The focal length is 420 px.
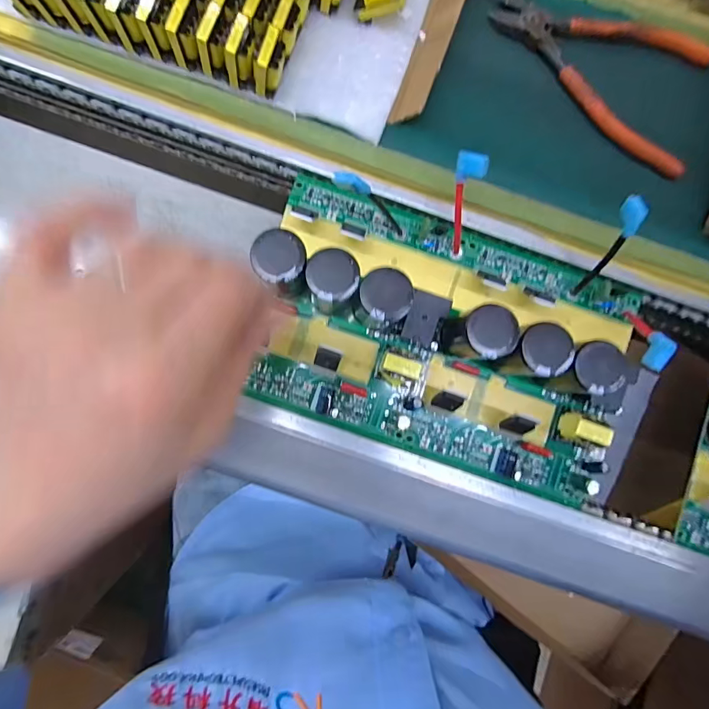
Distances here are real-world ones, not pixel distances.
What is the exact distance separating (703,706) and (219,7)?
799 millimetres

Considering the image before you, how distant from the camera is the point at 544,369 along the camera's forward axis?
8.80 inches

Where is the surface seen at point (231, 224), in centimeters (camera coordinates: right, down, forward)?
(-10.9, -11.5, 35.9)

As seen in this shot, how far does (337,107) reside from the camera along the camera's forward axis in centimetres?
25.1

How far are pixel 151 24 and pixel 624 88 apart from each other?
12.38 inches

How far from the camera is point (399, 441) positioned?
26.9cm

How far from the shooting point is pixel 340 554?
0.358 meters

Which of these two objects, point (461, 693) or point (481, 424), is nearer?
point (461, 693)

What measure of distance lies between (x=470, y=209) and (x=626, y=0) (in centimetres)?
19.1

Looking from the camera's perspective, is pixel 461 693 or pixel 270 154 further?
pixel 270 154

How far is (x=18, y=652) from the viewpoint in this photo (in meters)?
0.479

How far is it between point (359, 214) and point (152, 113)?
0.499 ft

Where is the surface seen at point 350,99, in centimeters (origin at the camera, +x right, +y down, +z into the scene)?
(-0.2, -15.8, 25.2)

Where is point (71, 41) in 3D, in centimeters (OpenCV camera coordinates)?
(-17.3, -19.2, 24.3)

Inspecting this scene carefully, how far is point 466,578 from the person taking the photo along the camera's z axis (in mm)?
352

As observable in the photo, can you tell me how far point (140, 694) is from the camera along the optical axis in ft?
0.575

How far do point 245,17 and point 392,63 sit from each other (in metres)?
0.091

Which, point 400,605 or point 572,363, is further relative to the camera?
point 400,605

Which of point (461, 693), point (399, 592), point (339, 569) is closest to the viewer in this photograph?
point (461, 693)

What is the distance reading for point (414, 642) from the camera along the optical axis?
241mm

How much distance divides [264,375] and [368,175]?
145 millimetres

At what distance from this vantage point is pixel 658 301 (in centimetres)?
28.6

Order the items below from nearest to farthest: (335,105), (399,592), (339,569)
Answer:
(335,105), (399,592), (339,569)
